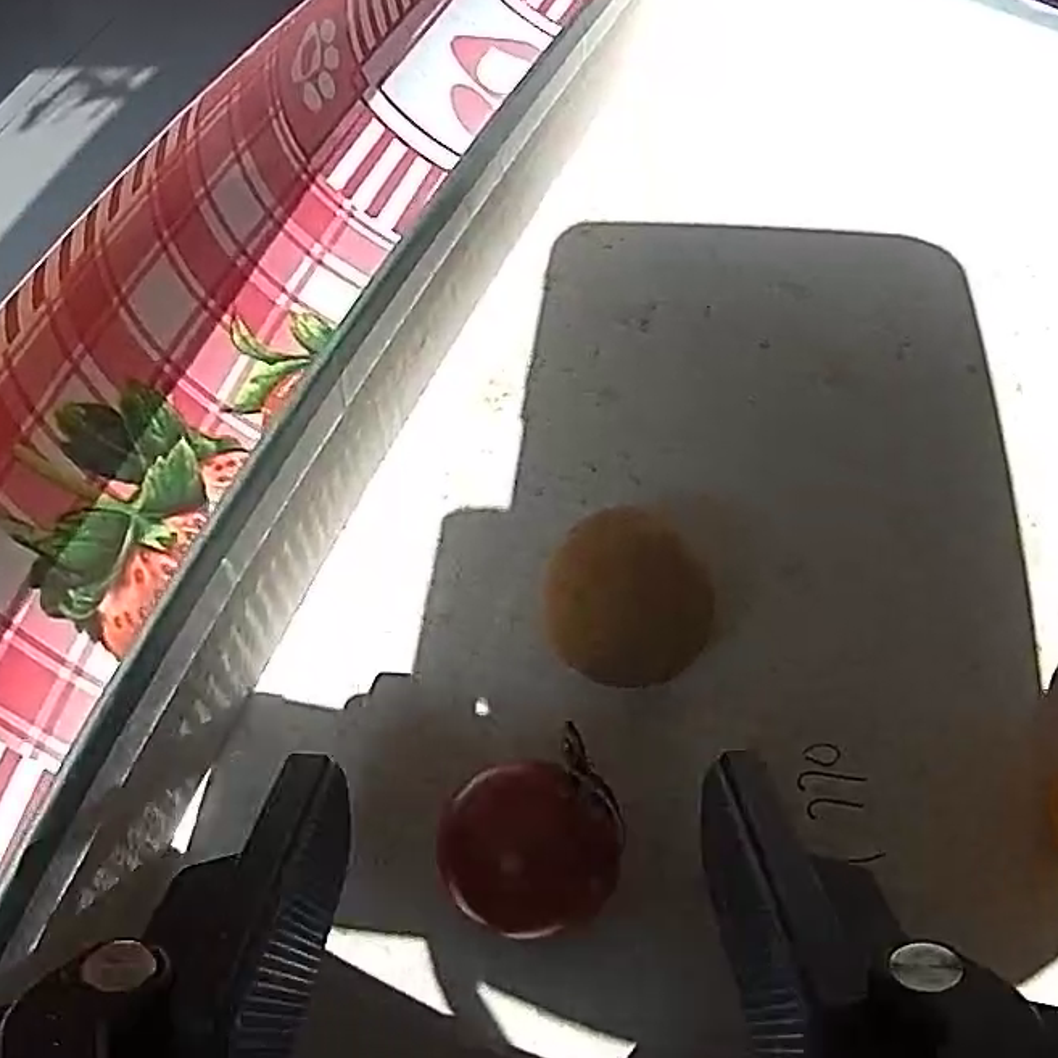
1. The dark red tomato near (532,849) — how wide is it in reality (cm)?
around 2 centimetres
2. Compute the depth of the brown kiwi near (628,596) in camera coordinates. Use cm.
around 13 centimetres
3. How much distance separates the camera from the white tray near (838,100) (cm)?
around 23 centimetres
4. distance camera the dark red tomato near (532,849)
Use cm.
around 11 centimetres
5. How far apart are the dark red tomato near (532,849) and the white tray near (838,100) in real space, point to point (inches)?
around 8 inches
